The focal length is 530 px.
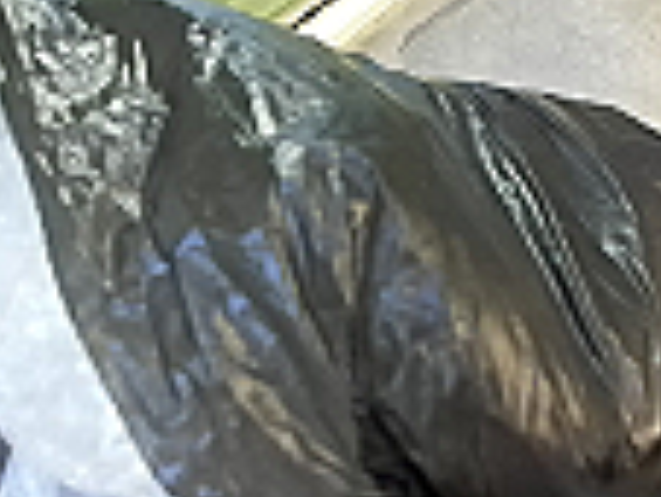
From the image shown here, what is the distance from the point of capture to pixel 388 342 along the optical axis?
11.7 cm

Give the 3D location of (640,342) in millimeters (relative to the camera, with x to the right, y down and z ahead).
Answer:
(73, 22, 118)

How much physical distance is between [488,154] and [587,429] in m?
0.07

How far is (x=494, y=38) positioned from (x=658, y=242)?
0.83 metres

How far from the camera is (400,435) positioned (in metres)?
0.12

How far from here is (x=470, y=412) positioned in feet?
0.37

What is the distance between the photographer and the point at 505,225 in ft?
0.41

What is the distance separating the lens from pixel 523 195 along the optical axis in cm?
13.3

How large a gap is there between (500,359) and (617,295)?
36 mm

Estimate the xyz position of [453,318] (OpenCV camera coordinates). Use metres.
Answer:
(0.027, 0.015, 0.114)

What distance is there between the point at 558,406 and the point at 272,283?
6.8 centimetres

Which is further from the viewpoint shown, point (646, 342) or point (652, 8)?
point (652, 8)

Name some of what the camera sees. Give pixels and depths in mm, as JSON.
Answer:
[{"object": "trash bag", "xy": [406, 266], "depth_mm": 117}]

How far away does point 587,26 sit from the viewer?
0.93 meters

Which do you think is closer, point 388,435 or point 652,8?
point 388,435

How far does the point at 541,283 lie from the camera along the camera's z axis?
0.391 feet

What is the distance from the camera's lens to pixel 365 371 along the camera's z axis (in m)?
0.12
